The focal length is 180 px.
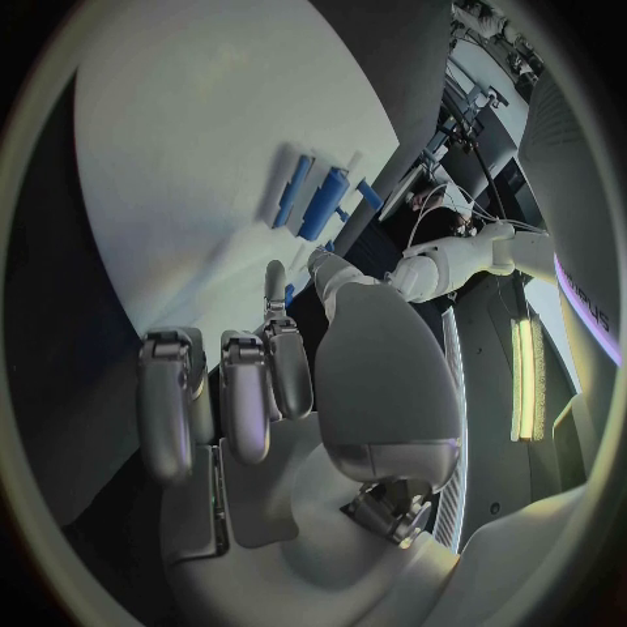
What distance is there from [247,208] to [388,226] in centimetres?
256.1

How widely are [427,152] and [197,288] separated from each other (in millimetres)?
1448

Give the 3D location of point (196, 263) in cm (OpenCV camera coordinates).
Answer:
(-7.6, -2.7, 10.4)

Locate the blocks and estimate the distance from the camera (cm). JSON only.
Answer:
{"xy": [314, 199], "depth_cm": 13.5}

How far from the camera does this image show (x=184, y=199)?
67 mm

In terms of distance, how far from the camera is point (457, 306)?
7.913 feet

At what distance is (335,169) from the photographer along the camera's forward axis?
120mm

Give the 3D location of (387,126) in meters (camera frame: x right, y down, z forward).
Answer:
(0.098, -0.187, 0.159)

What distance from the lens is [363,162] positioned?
19.1 cm

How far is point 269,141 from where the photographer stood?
3.23 inches

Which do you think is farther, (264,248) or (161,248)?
(264,248)

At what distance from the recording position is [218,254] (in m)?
0.118

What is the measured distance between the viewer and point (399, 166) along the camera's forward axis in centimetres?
36.5

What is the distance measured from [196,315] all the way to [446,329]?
11.136 feet

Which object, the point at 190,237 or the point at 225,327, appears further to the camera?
the point at 225,327

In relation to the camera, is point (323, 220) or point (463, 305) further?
point (463, 305)

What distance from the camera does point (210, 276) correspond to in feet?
0.419

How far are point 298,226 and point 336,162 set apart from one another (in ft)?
0.186
